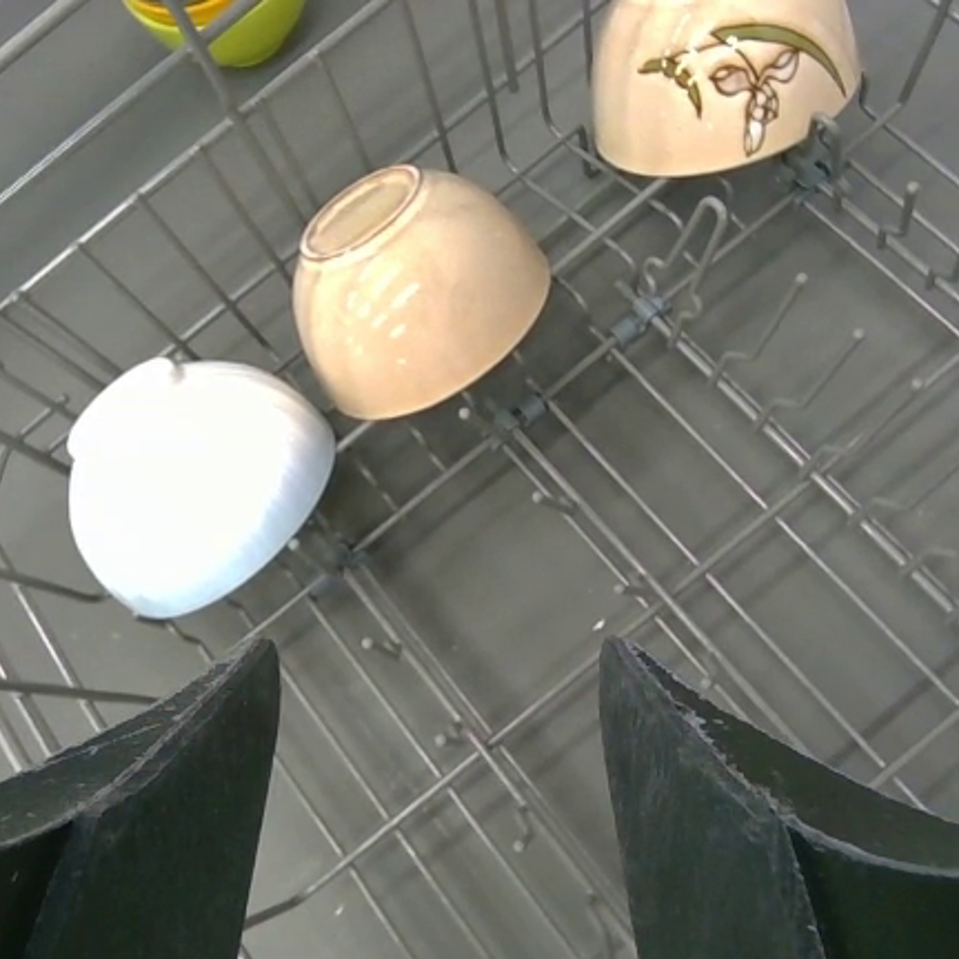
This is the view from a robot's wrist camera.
[request] how wide would u say the white bowl seen at (205, 460) is
(in centimeters) No need to be exact.
[reply] Approximately 11 cm.
[request] Width of the pale beige bowl seen at (422, 283) please. (in centimeters) No need to be exact.
[reply] Close to 10 cm.
[request] Could you work out the distance between the white bowl seen at (205, 460) and the yellow bowl seen at (260, 43) (centimeters)? No need to be exact.
[reply] That's roughly 30 cm.
